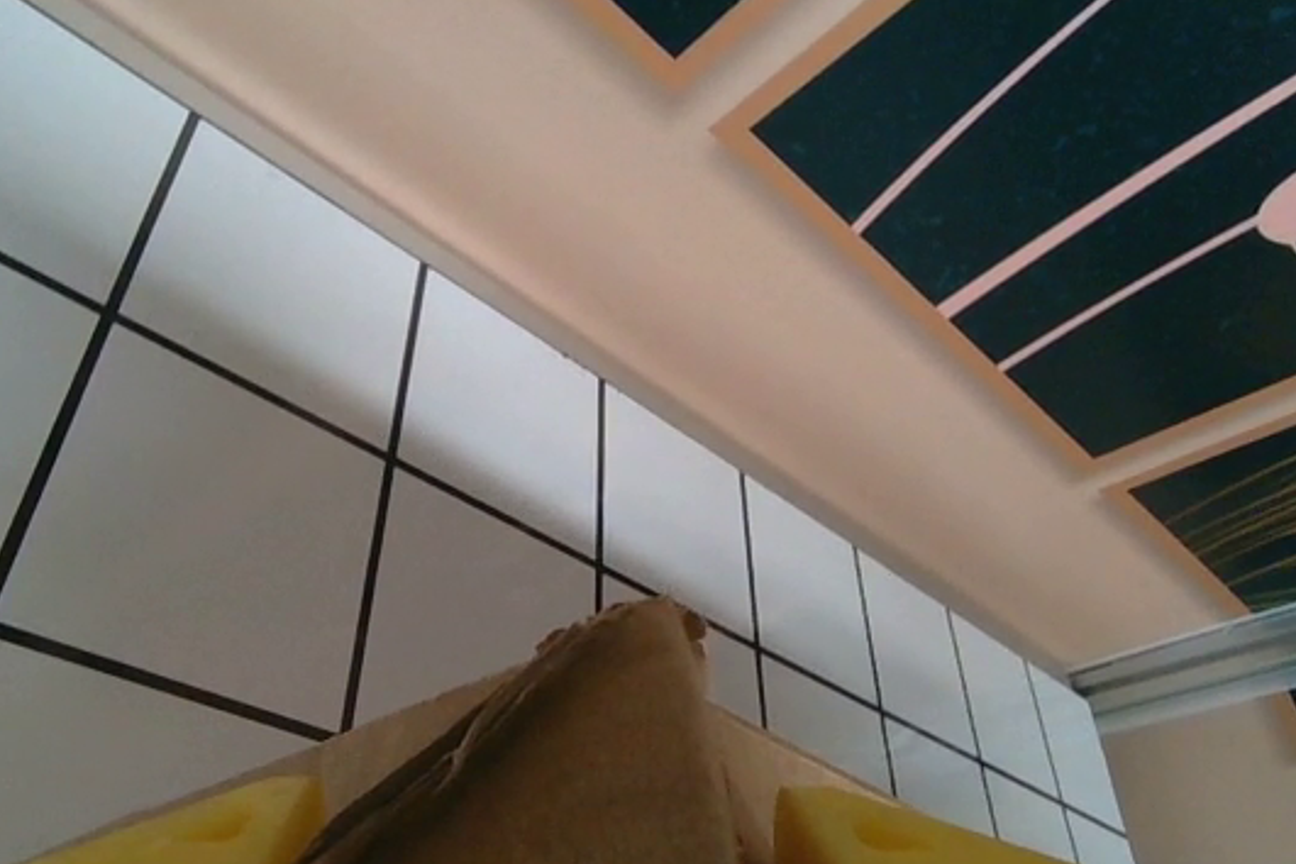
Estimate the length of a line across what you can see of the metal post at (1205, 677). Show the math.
Actual size ≈ 5.6 cm
Opposite edges: (1194, 633), (1214, 709)
Size in the image = √((1214 − 1194)² + (709 − 633)²) = 79 px
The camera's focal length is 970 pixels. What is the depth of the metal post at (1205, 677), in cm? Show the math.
Distance = focal length × actual size ÷ size in the image = 970 × 5.6 ÷ 79 = 68.8 cm
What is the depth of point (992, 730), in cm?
56.5
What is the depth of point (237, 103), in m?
0.355
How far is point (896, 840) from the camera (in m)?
0.079
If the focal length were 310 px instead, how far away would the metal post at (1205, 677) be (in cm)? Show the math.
Distance = focal length × actual size ÷ size in the image = 310 × 5.6 ÷ 79 = 22.0 cm
